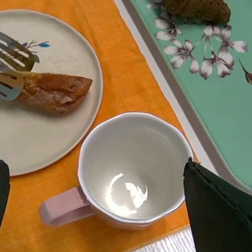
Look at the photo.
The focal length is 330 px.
(1) how long is the bread at (55, 90) actually, not in the image
[inches] Just the number.
Solution: 2.5
(2) Ignore everything else; how wide is the bread at (55, 90)? [inches] Just the number.
Solution: 1.7
(3) What's the distance from my viewpoint to the pink cup at (131, 170)? [inches] Just the number.
Solution: 12.9
(4) What is the distance between the camera and the bread at (55, 90)? [inches] Just the number.
Solution: 13.5
